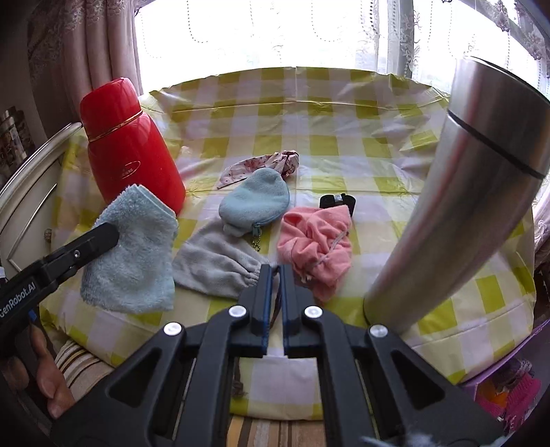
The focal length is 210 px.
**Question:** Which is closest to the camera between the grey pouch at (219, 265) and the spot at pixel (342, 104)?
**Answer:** grey pouch at (219, 265)

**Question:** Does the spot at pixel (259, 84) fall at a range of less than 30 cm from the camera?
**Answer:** no

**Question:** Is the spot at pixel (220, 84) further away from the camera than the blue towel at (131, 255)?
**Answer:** yes

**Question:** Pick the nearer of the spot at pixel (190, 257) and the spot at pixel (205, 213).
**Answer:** spot at pixel (190, 257)

